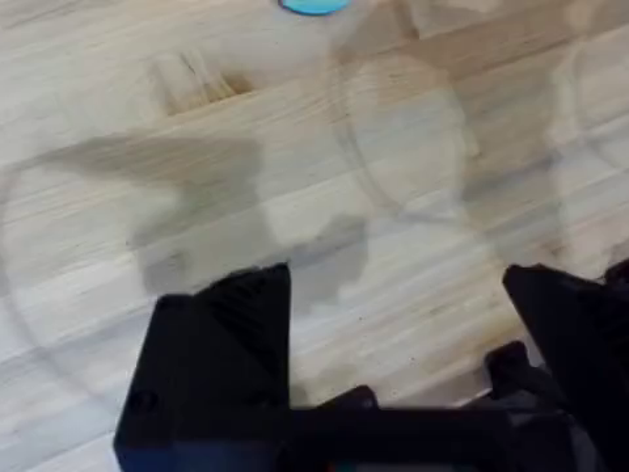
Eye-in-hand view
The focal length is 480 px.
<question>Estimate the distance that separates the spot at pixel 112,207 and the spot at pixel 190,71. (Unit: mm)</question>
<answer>126 mm</answer>
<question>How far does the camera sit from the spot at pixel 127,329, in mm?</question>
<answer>385 mm</answer>
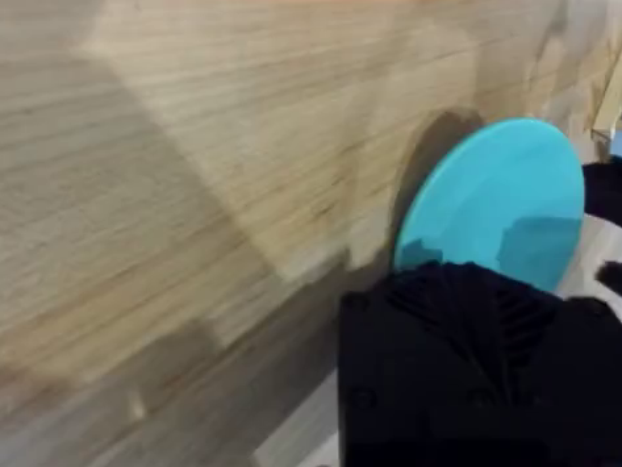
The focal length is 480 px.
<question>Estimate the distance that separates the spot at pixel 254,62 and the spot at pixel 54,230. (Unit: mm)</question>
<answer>64 mm</answer>
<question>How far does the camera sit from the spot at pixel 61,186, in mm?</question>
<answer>96 mm</answer>
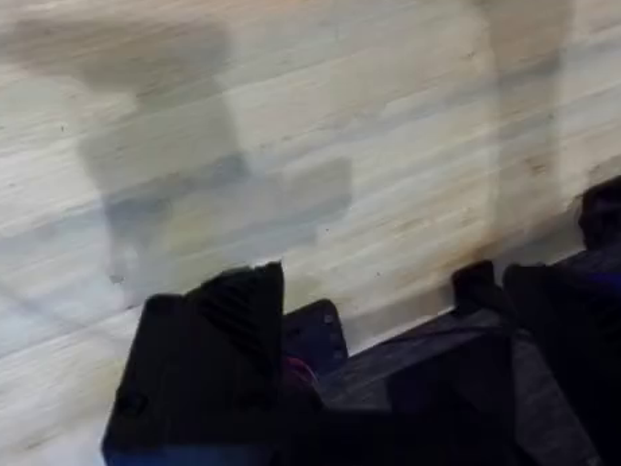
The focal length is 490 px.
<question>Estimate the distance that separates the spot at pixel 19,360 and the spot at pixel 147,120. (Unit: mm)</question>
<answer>206 mm</answer>
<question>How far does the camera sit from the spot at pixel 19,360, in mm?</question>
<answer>359 mm</answer>
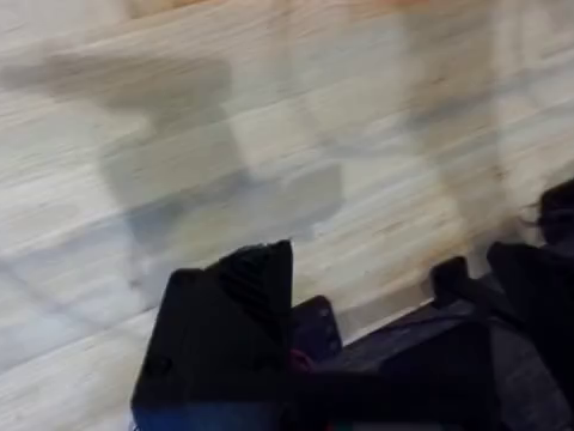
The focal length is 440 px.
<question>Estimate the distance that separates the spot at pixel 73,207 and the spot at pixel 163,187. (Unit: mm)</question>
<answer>71 mm</answer>
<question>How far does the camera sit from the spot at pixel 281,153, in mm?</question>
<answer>402 mm</answer>
